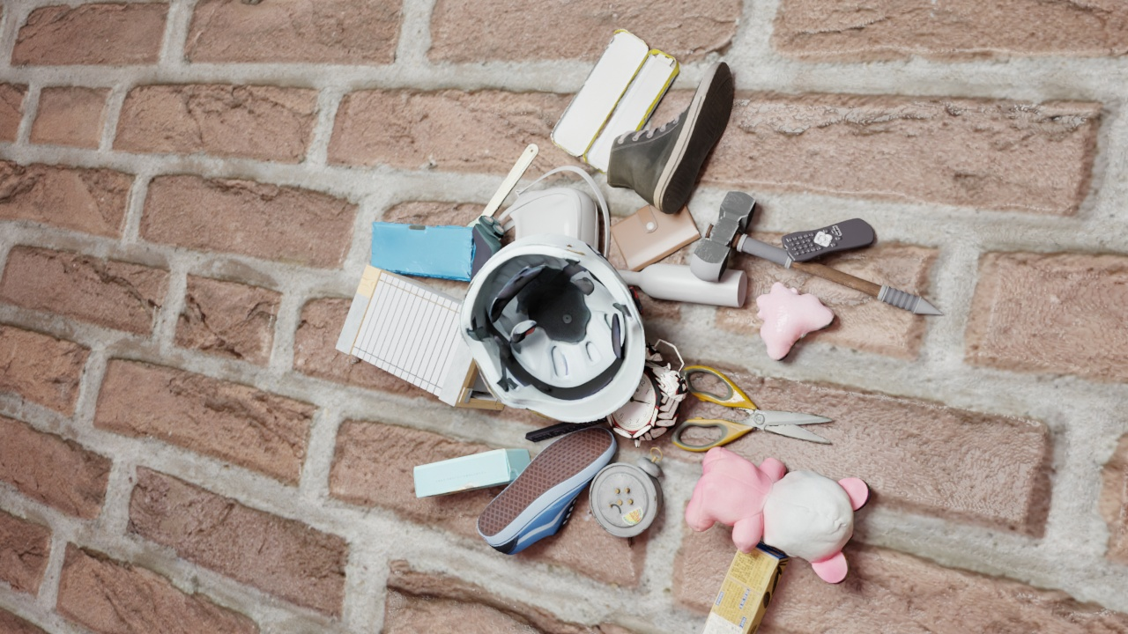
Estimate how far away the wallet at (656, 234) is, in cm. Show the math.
Opposite edges: (616, 248), (690, 211)
Actual size ≈ 12.5 cm
Apparent size = √((690 - 616)² + (248 - 211)²) = 83 px
Focal length ≈ 810 px
Distance from the camera = focal length × actual size / apparent size = 810 × 12.5 / 83 = 122.0 cm
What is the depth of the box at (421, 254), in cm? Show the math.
Opposite edges: (371, 248), (473, 253)
Actual size ≈ 17.3 cm
Apparent size = √((473 - 371)² + (253 - 248)²) = 102 px
Distance from the camera = focal length × actual size / apparent size = 810 × 17.3 / 102 = 137.4 cm
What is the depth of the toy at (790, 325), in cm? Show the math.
Opposite edges: (768, 356), (831, 310)
Actual size ≈ 10.6 cm
Apparent size = √((831 - 768)² + (356 - 310)²) = 78 px
Distance from the camera = focal length × actual size / apparent size = 810 × 10.6 / 78 = 110.1 cm
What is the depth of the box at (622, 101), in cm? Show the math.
Opposite edges: (646, 43), (573, 156)
Actual size ≈ 21.2 cm
Apparent size = √((646 - 573)² + (156 - 43)²) = 135 px
Distance from the camera = focal length × actual size / apparent size = 810 × 21.2 / 135 = 127.2 cm
